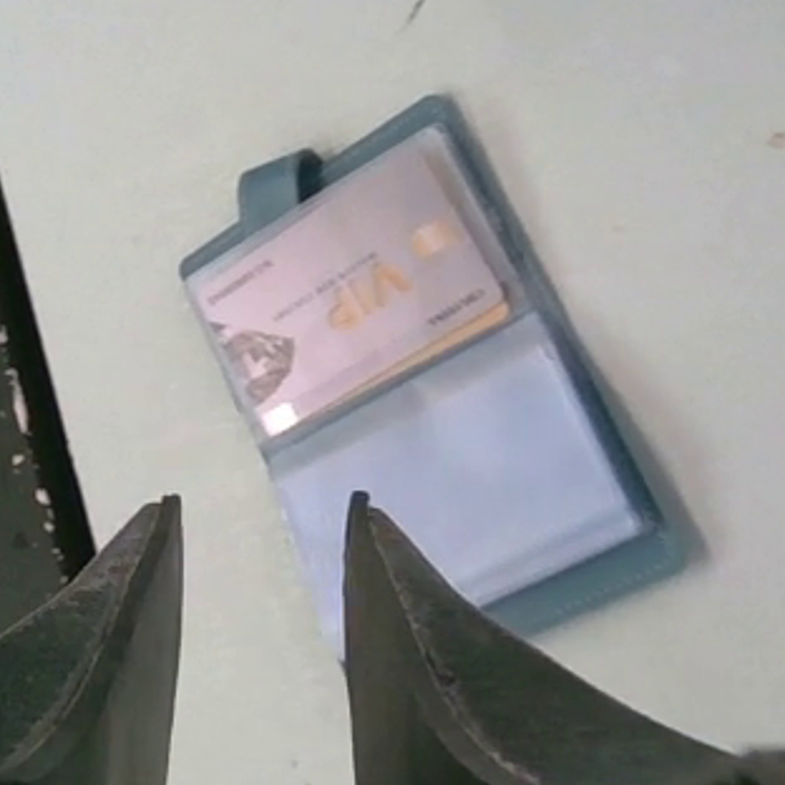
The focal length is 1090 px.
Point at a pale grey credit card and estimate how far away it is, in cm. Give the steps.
Pixel: (361, 290)
Endpoints: (224, 346), (467, 224)
Span in the image = √((467 − 224)² + (346 − 224)²) = 272 px
True span ≈ 8.5 cm
Distance from the camera = focal length × true span ÷ span in the image = 1090 × 8.5 ÷ 272 = 34.1 cm
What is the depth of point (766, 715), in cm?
28.6
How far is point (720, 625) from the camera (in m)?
0.292
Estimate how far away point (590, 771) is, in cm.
6.7
